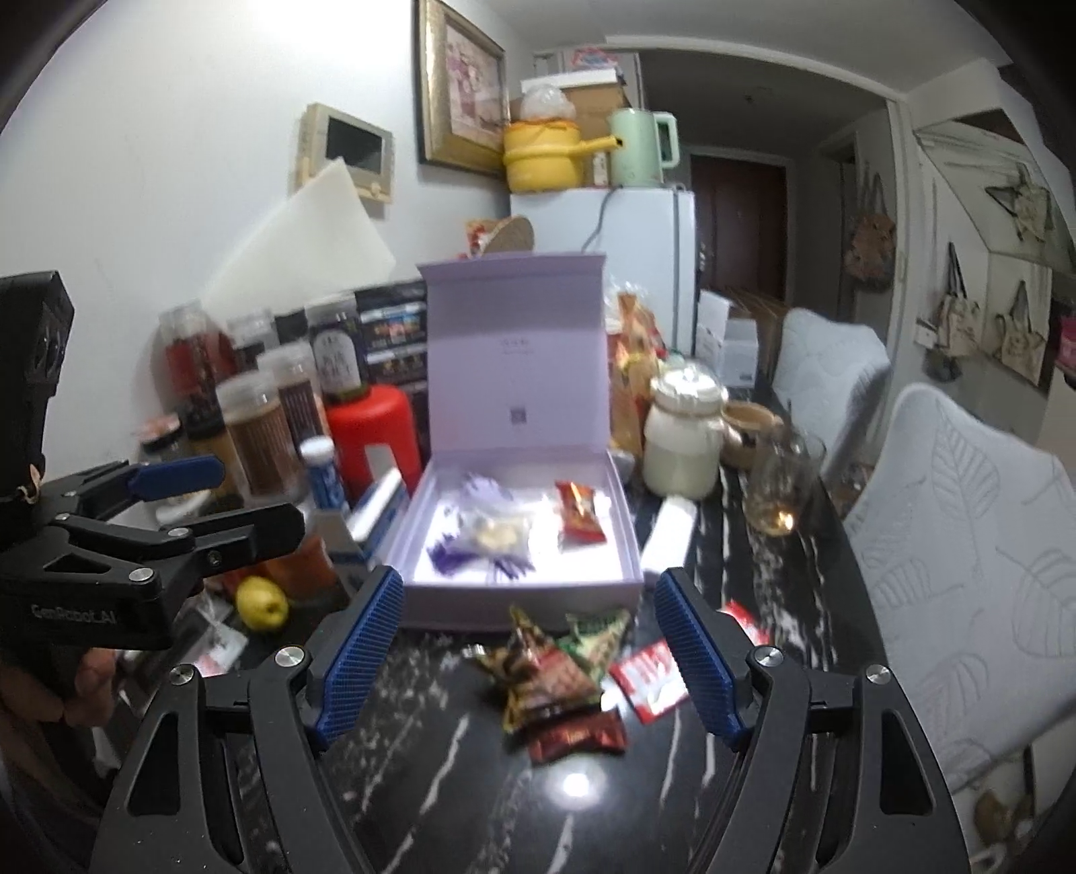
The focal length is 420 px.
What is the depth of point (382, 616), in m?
0.103
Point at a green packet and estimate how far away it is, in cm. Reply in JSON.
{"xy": [596, 639], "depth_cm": 31.0}
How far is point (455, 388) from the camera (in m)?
0.502
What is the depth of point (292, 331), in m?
0.450
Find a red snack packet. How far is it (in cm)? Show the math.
Pixel: (577, 499)
Edge pixels: (576, 483), (586, 543)
Apparent size = sqrt((586 - 576)^2 + (543 - 483)^2) = 61 px
Actual size ≈ 6.6 cm
Distance = focal length * actual size / apparent size = 420 * 6.6 / 61 = 45.4 cm
